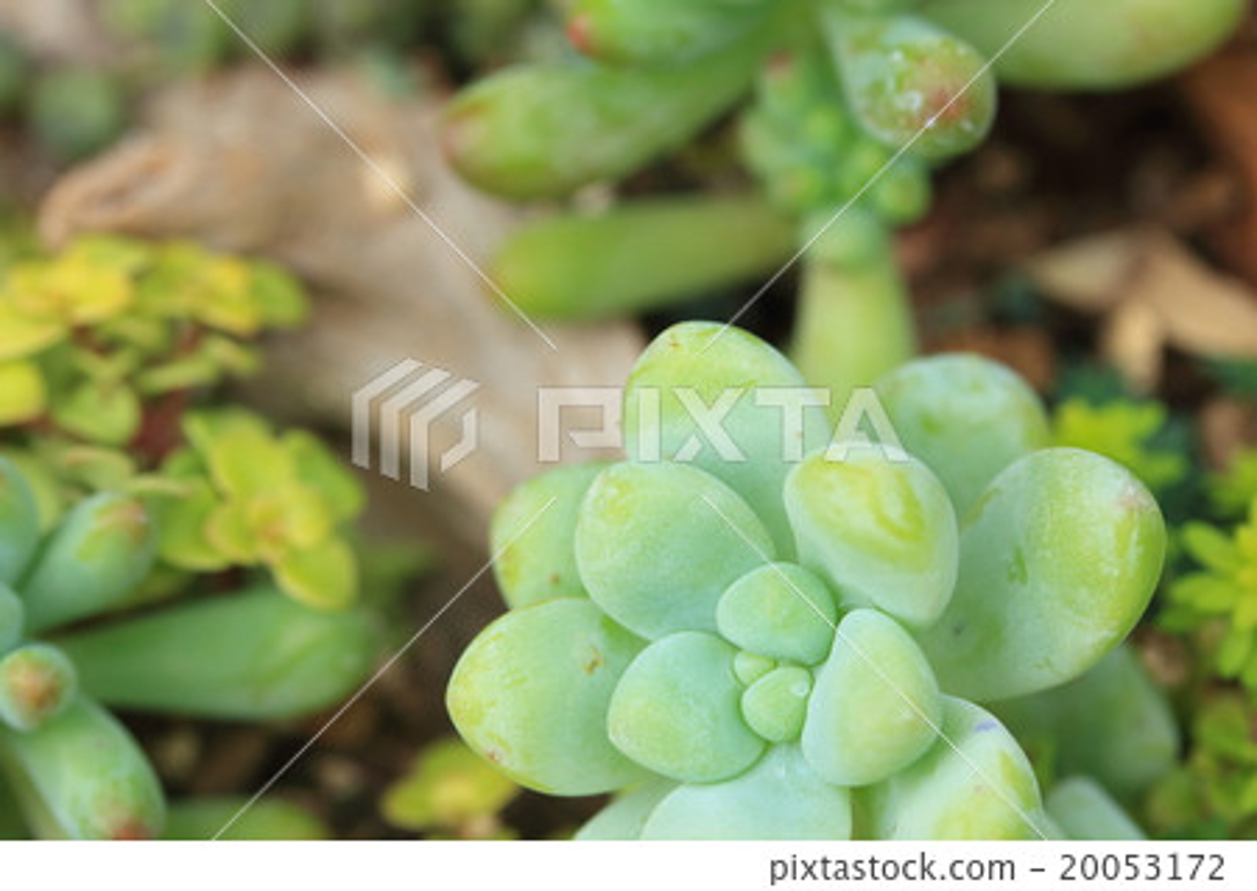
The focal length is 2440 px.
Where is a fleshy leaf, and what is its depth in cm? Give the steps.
Pixel: (1048, 576)
Endpoints: (959, 694), (1124, 470)
Apparent size = sqrt((1124 - 959)**2 + (694 - 470)**2) = 278 px
Real size ~ 2.3 cm
Depth = focal length * real size / apparent size = 2440 * 2.3 / 278 = 20.2 cm
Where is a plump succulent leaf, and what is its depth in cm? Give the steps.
Pixel: (227, 657)
Endpoints: (76, 663), (378, 652)
Apparent size = sqrt((378 - 76)**2 + (663 - 652)**2) = 302 px
Real size ~ 3.0 cm
Depth = focal length * real size / apparent size = 2440 * 3.0 / 302 = 24.2 cm
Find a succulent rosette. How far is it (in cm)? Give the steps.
Pixel: (803, 604)
Endpoints: (456, 671), (1160, 532)
Apparent size = sqrt((1160 - 456)**2 + (671 - 532)**2) = 718 px
Real size ~ 5.9 cm
Depth = focal length * real size / apparent size = 2440 * 5.9 / 718 = 20.1 cm
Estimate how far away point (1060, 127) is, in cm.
29.7
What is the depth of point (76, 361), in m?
0.25
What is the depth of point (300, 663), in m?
0.24
